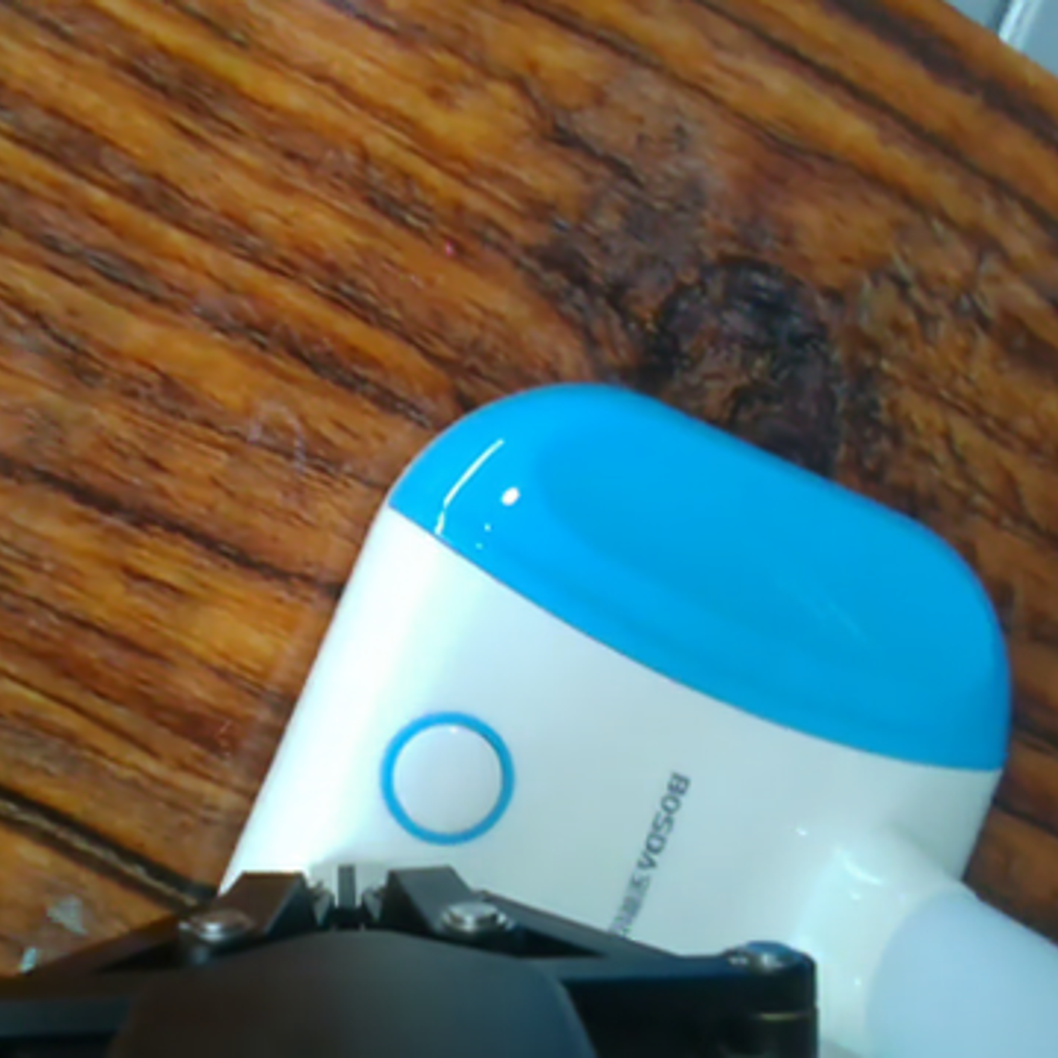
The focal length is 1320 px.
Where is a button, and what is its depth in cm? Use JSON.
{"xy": [448, 780], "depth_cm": 26.0}
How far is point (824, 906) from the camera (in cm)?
27.4
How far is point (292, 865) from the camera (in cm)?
26.3
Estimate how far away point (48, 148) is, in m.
0.260
